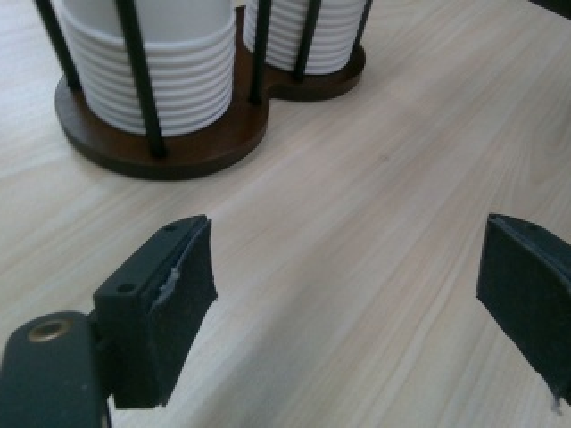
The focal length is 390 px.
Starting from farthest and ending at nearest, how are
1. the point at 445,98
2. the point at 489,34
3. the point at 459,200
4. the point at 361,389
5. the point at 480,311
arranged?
the point at 489,34
the point at 445,98
the point at 459,200
the point at 480,311
the point at 361,389

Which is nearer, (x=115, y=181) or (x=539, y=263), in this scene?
(x=539, y=263)

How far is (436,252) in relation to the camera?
18.7 cm

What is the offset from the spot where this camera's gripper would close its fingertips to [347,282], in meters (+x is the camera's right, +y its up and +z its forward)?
(0.011, -0.023, 0.056)

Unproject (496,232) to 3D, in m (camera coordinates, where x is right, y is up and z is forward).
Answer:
(0.050, -0.004, 0.088)

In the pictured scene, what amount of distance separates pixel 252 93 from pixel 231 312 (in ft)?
0.393

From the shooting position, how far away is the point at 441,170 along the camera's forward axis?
0.225m

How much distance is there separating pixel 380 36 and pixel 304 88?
129mm

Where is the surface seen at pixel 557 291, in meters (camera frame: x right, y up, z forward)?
(0.050, -0.014, 0.068)

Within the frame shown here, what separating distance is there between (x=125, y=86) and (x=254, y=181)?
0.231 ft

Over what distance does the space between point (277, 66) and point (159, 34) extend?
0.101 m

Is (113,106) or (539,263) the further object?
(113,106)

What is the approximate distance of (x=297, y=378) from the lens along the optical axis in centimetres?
14.1

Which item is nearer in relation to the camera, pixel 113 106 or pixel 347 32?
pixel 113 106

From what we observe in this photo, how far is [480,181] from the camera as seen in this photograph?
22.5 cm

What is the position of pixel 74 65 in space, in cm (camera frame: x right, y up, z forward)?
(-10.3, 7.3, 19.4)

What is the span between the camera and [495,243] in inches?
3.47

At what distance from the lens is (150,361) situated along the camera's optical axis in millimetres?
64

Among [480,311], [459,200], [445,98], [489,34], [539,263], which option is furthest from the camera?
[489,34]

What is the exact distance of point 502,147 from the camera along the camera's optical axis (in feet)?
0.822

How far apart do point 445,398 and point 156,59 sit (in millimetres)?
175

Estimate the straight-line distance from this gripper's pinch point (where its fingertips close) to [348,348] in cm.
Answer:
6.0

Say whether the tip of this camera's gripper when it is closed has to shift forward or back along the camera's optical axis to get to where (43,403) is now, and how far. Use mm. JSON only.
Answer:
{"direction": "back", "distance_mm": 64}

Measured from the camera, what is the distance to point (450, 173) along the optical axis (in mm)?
225

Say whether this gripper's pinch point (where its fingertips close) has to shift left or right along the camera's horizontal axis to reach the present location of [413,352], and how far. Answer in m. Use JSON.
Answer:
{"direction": "right", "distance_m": 0.035}

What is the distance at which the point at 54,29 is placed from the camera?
0.179 m

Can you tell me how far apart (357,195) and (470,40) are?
0.250m
